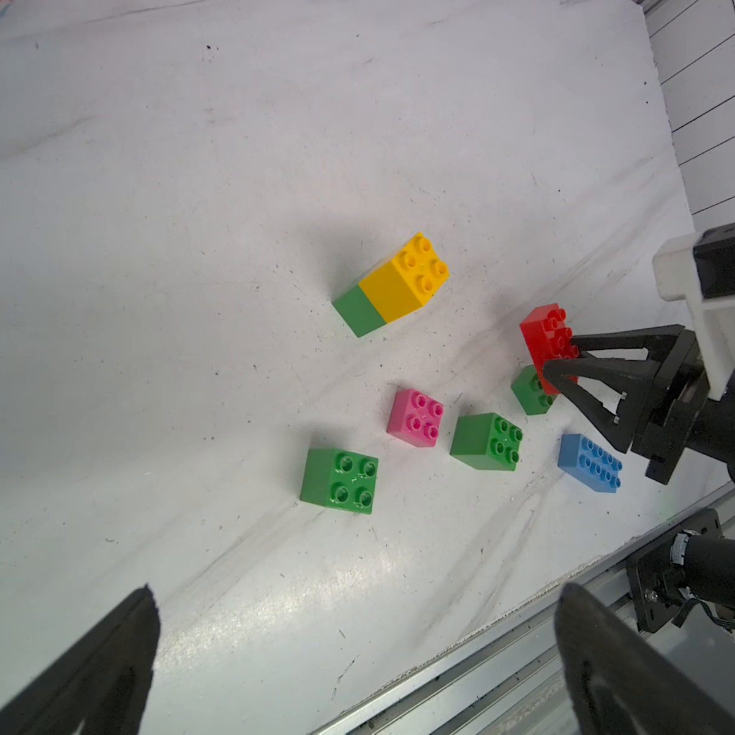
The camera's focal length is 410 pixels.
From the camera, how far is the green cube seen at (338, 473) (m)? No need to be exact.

0.24 meters

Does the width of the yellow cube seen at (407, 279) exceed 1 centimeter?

Yes

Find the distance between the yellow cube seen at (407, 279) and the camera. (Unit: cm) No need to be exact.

24 centimeters

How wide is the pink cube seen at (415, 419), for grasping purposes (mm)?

36 millimeters

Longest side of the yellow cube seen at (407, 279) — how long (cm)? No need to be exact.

5 centimeters

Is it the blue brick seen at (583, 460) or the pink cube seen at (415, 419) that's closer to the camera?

The pink cube

